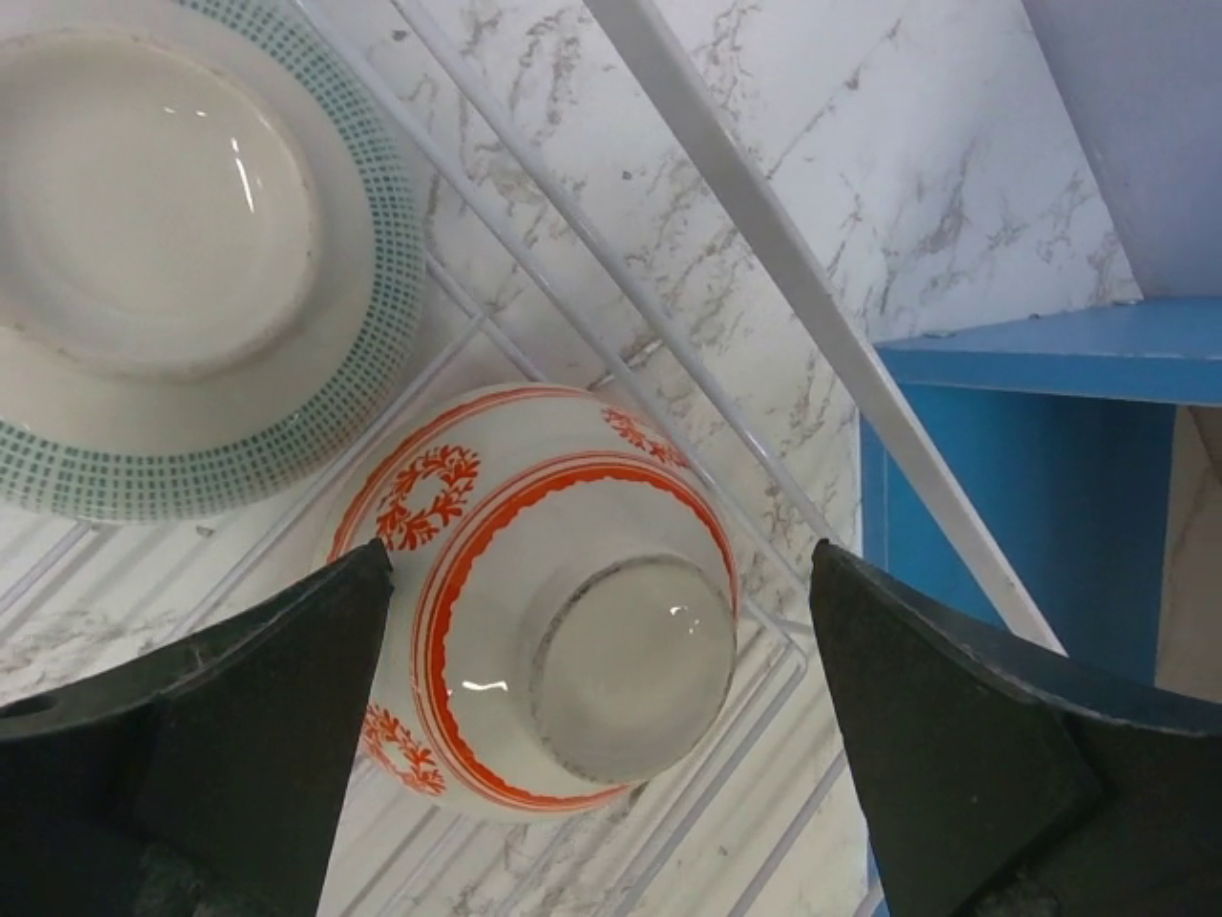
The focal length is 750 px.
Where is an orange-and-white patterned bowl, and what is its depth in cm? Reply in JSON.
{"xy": [558, 663], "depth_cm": 12.7}
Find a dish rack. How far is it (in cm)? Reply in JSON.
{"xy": [96, 597], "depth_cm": 17.5}
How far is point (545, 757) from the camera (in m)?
0.131
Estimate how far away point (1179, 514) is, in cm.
39.1
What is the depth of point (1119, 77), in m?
0.289
